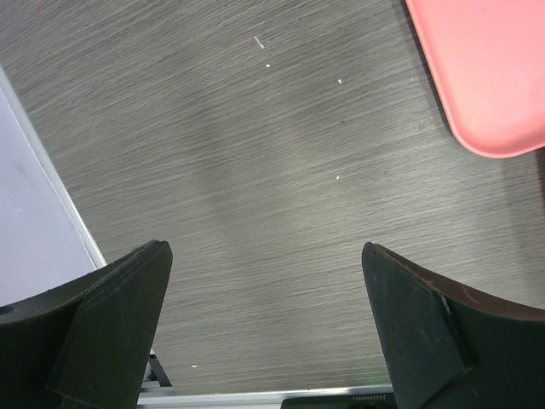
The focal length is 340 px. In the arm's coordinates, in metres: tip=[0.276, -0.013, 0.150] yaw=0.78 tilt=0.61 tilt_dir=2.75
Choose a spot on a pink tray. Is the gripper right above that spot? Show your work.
Pink tray: pixel (483, 46)
Spot straight below the gripper: (311, 177)
Error right in the image ≈ 0.109 m
Error up in the image ≈ 0.095 m
Image right, in the arm's axes = (cos(yaw), sin(yaw)) = (cos(0.78), sin(0.78)) = (0.711, 0.703)
Image up, in the arm's axes = (-sin(yaw), cos(yaw)) = (-0.703, 0.711)
Move = error right · image right + error up · image up = 0.109 · (0.711, 0.703) + 0.095 · (-0.703, 0.711) = (0.011, 0.144) m
Target = tip + move = (0.276, -0.013) + (0.011, 0.144) = (0.287, 0.131) m
Length of the move = √(0.011² + 0.144²) = 0.144 m
Lined up (within 0.02 m)? 0.144 ≥ 0.02, so no
